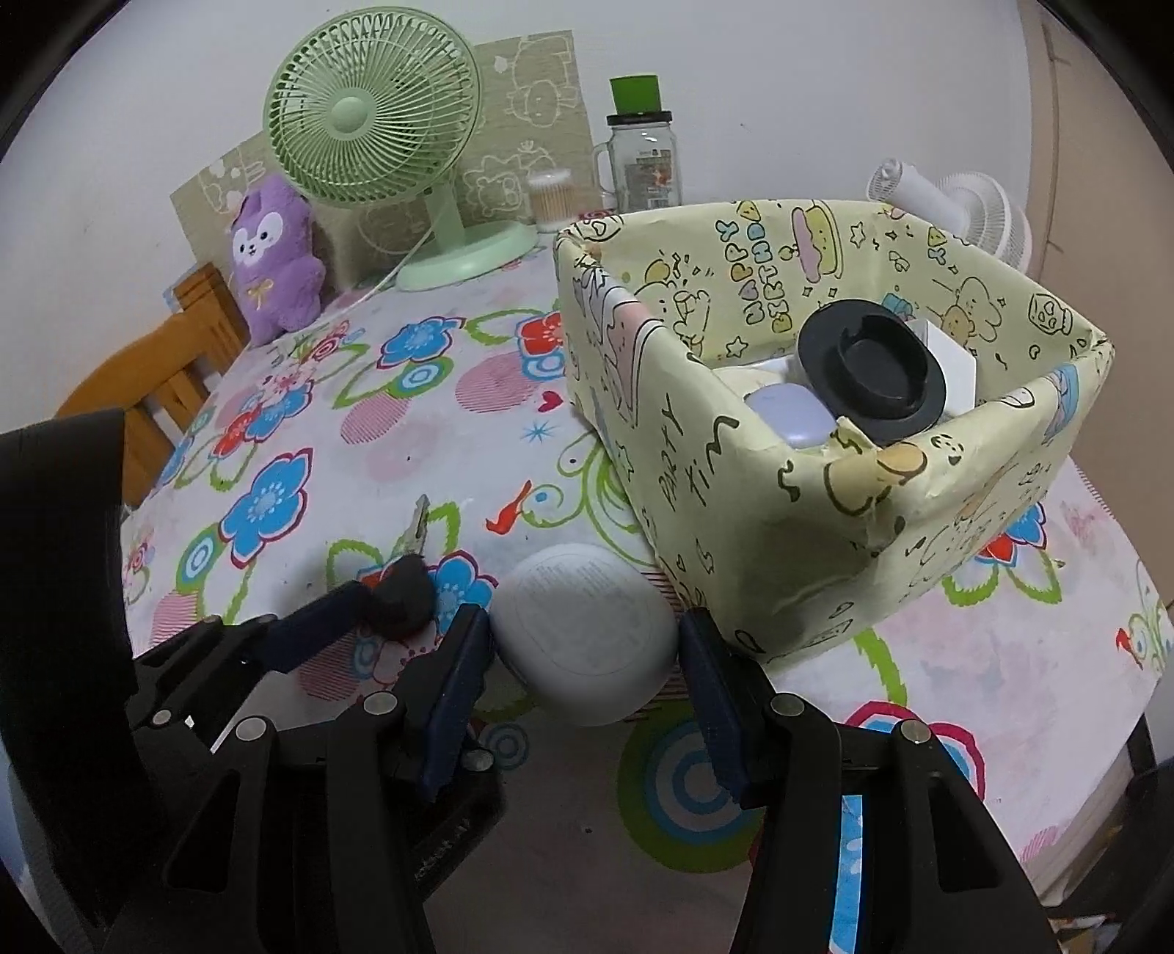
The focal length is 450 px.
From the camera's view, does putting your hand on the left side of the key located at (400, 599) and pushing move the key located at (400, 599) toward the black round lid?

Yes.

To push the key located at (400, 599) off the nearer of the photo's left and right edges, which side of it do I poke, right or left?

Right.

